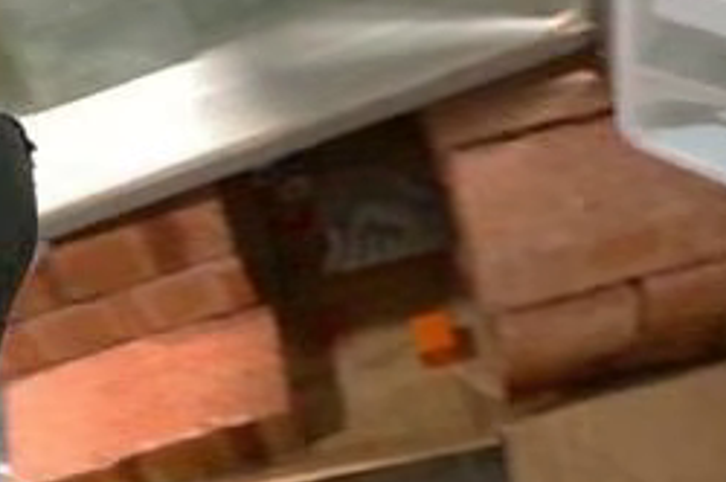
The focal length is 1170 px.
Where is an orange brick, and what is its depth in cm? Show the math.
Pixel: (216, 288)
Endpoints: (134, 312), (249, 279)
Size in pixels = √((249 - 134)² + (312 - 279)²) = 120 px
Real size ≈ 8.8 cm
Distance from the camera = focal length × real size / size in pixels = 1170 × 8.8 / 120 = 85.8 cm
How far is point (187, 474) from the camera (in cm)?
84.7
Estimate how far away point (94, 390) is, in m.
0.864
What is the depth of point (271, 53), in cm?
81.9
